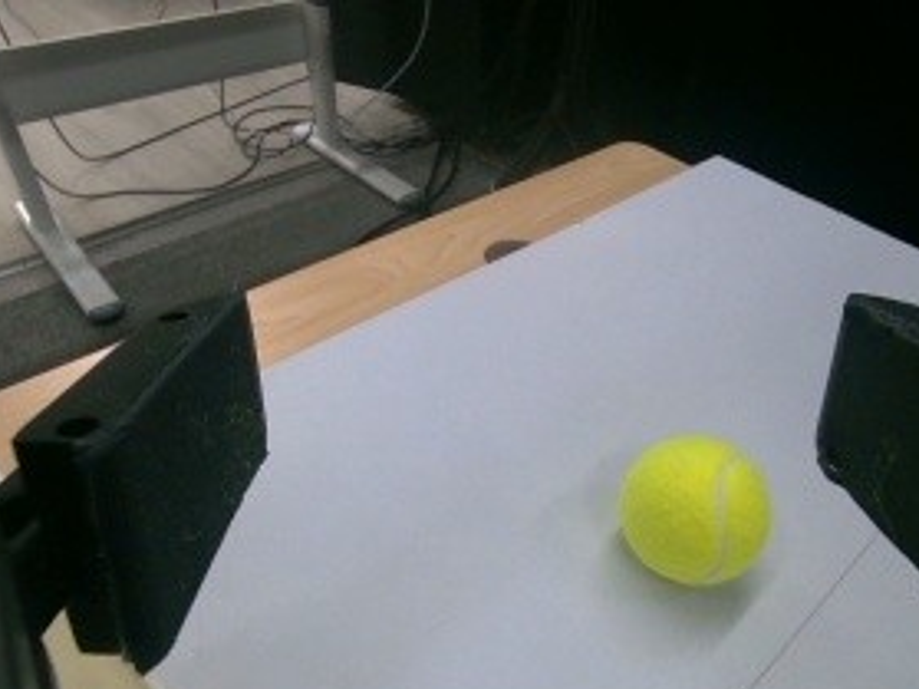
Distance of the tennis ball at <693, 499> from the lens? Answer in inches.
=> Looks like 12 in.
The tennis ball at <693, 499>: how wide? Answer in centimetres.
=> Approximately 6 cm.
